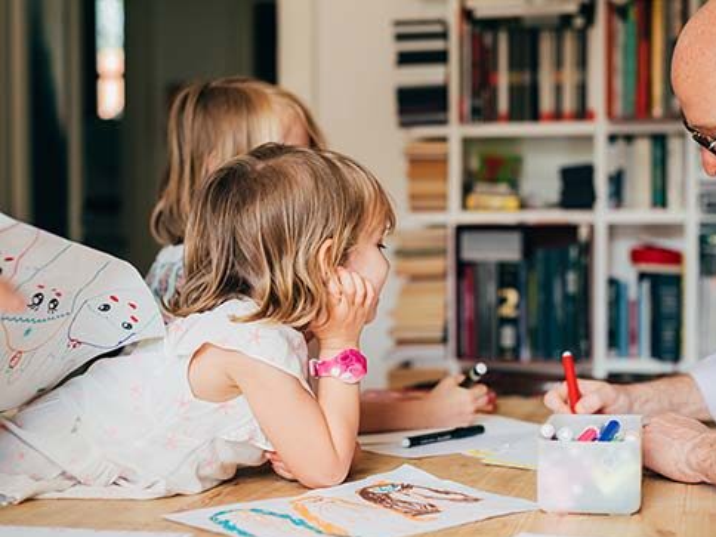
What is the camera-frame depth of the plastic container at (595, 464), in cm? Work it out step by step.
Edge pixels: (536, 464), (642, 464)
Real size across the line of sight ≈ 11.5 cm
Size in the image = 642 − 536 = 106 px
Focal length ≈ 1140 px
Depth = focal length × real size ÷ size in the image = 1140 × 11.5 ÷ 106 = 123.7 cm
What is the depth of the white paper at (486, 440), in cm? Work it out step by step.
Edge pixels: (364, 450), (539, 425)
Real size across the line of sight ≈ 26.1 cm
Size in the image = √((539 − 364)² + (450 − 425)²) = 177 px
Depth = focal length × real size ÷ size in the image = 1140 × 26.1 ÷ 177 = 168.1 cm
